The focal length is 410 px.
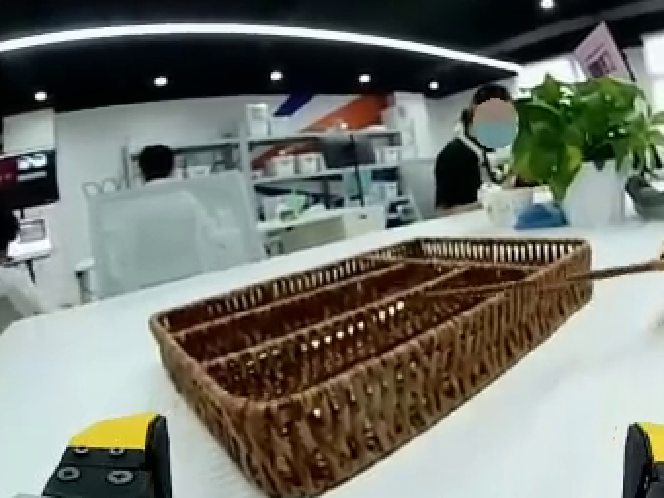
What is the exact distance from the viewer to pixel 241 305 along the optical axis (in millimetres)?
397

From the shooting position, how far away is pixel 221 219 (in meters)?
1.055

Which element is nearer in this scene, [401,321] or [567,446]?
[567,446]

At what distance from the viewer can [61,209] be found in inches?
132.01

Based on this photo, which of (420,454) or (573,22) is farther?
(573,22)

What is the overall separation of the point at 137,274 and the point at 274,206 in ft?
8.750

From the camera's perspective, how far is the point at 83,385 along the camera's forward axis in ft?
1.066

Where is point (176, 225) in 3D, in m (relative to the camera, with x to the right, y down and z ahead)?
(-0.399, -0.054, 1.004)

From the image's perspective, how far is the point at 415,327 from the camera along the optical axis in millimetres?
310

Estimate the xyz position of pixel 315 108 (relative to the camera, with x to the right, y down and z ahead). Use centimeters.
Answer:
(-22.4, -161.9, 460.7)

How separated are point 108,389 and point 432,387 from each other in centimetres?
28.1

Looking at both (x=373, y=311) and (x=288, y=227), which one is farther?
(x=288, y=227)

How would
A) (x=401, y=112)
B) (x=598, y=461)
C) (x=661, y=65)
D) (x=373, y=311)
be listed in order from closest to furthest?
(x=598, y=461) → (x=373, y=311) → (x=661, y=65) → (x=401, y=112)

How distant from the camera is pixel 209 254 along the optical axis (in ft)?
3.370

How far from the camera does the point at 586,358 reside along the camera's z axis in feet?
0.731

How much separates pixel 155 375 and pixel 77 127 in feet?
13.723

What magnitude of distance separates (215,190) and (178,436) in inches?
35.34

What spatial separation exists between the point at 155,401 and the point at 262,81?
14.901 feet

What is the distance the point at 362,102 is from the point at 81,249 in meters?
3.571

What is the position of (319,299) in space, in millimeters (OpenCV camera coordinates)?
(-12, 45, 366)

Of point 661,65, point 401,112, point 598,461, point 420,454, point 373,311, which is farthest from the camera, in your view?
point 401,112

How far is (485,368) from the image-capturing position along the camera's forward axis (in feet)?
0.757

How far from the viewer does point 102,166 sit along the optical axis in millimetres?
3553
